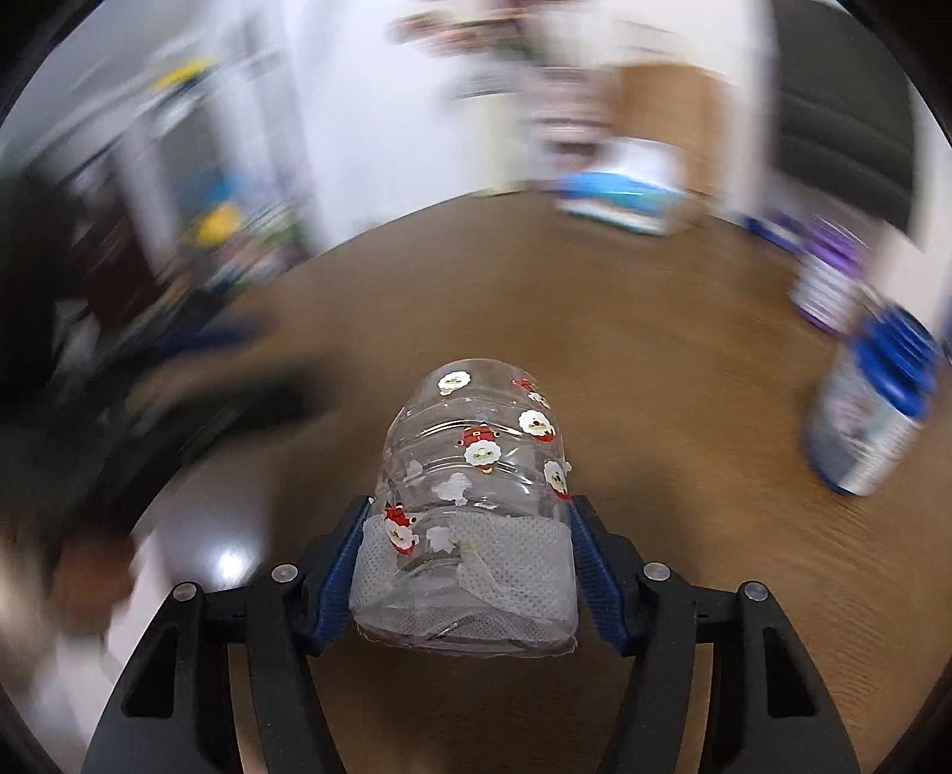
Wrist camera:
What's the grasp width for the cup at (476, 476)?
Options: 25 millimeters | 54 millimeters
54 millimeters
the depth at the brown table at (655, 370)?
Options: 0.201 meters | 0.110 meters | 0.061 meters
0.201 meters
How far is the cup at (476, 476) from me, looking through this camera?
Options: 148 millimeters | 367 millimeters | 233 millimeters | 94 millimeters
94 millimeters
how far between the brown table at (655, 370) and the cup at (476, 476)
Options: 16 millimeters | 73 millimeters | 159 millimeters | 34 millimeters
159 millimeters
